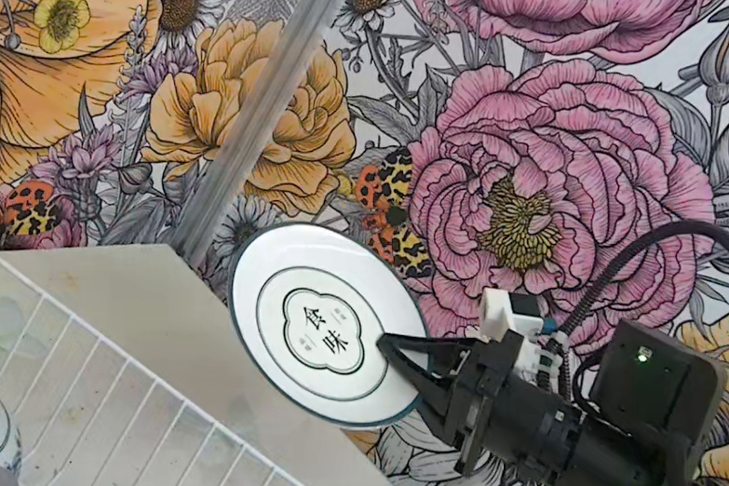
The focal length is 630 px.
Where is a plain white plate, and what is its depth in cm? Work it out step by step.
Location: (314, 294)
Opposite edges: (248, 243), (411, 406)
Size in pixels = sqrt((411 - 248)^2 + (406 - 243)^2) = 231 px
Actual size: about 17.7 cm
Depth = focal length * actual size / size in pixels = 630 * 17.7 / 231 = 48.3 cm
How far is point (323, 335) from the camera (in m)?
0.506
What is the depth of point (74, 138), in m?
0.695
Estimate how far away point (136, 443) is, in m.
0.553
